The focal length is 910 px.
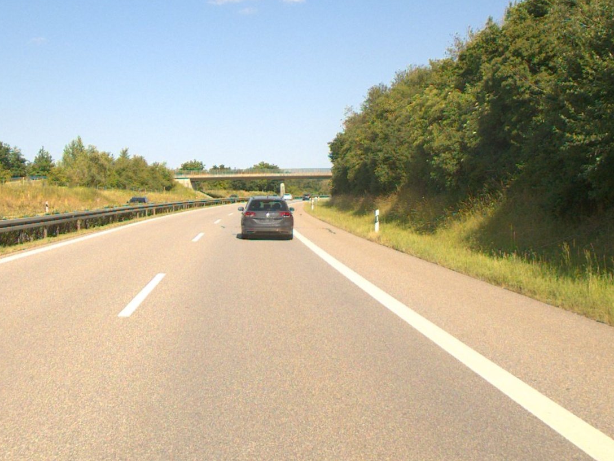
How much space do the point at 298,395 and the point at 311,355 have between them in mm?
1861

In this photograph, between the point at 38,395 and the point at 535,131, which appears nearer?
the point at 38,395

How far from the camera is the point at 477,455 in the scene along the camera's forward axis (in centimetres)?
558

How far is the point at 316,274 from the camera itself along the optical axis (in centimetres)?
1767

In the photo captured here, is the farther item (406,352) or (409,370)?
(406,352)

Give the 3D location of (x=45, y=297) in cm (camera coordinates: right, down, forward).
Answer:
(-378, 93, 1303)

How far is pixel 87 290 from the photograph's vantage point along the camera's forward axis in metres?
13.9

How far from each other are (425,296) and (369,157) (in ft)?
168

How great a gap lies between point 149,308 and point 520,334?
15.4 feet

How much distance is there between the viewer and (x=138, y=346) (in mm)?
8986

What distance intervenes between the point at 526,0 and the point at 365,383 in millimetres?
37500

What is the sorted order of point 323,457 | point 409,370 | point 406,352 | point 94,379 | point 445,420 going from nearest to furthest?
point 323,457 < point 445,420 < point 94,379 < point 409,370 < point 406,352

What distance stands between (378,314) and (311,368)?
3838 mm

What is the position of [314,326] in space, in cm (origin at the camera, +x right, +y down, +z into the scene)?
(8, 106, 1070)

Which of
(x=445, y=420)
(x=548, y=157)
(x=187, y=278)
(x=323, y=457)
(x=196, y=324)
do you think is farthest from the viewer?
(x=548, y=157)

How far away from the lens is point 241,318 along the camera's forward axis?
11.2m

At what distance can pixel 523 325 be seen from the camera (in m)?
11.3

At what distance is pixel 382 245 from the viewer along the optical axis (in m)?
27.9

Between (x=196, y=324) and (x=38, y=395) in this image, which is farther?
(x=196, y=324)

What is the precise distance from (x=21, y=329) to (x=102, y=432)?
15.0 ft

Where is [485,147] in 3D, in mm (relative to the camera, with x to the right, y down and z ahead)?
(7141, -3173, 37014)

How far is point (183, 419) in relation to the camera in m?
6.19

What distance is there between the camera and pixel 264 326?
34.6ft
